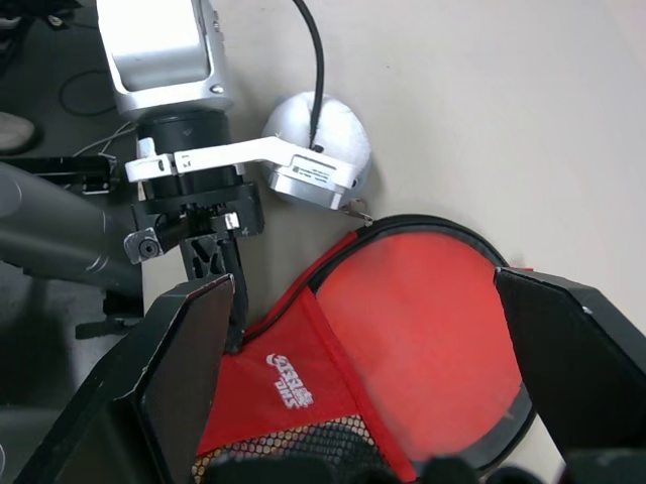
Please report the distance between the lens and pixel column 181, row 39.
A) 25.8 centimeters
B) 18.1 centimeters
B
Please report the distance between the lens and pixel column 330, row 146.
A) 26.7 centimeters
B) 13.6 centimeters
A
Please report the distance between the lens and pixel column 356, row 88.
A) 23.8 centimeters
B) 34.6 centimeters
B
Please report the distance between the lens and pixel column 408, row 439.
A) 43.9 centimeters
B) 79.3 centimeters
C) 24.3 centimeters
C
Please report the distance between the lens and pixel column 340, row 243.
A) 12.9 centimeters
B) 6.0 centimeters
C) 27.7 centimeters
C
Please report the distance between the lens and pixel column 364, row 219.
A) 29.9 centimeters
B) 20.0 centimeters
A
